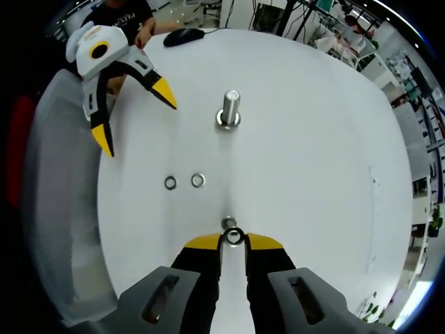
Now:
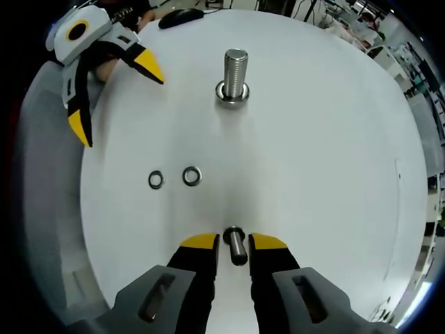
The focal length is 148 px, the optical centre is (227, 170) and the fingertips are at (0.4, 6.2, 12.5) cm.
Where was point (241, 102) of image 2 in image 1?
[234, 127]
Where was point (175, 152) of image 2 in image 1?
[185, 162]
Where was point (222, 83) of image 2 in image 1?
[221, 111]
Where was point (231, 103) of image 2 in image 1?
[226, 128]
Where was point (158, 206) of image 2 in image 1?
[169, 205]
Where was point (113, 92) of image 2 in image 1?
[127, 107]
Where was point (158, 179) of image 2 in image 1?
[173, 182]
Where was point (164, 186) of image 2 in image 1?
[177, 188]
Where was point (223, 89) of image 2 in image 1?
[221, 116]
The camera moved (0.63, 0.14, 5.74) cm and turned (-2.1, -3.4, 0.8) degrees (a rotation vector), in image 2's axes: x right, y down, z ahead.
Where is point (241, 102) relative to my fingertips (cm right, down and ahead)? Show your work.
Same point in image 1: (234, 127)
Lens distortion: too large to triangulate
Depth ~ 13.6 cm
Right of the camera ~ 1.4 cm
Down from the camera ~ -6.8 cm
Offset = (right, down, depth) - fingertips = (1.4, -6.8, 13.6) - (0.4, 6.2, 12.5) = (1.0, -13.0, 1.1) cm
If I closed now, would that point be between the fingertips? no
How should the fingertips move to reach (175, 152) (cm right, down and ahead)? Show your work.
Same point in image 1: (185, 162)
Lens distortion: small
With the camera's turn undone = (185, 162) rotated by (2.1, 3.4, -0.8) degrees = (194, 157)
Disparity in x = 194 - 175 = 19 px
Pixels from centre = 194 - 227 = -33 px
Depth = (focal length * move right - pixels from centre * move ahead) / disparity = (148 * 0.63 - (-33) * 5.74) / 19 = (93.24 - (-189.42)) / 19 = 282.66 / 19 = 14.9 cm
Right of the camera ~ -5.4 cm
Down from the camera ~ -1.9 cm
Offset = (right, down, depth) - fingertips = (-5.4, -1.9, 14.9) - (0.4, 6.2, 12.5) = (-5.8, -8.1, 2.4) cm
If I closed now, would that point be between the fingertips? no
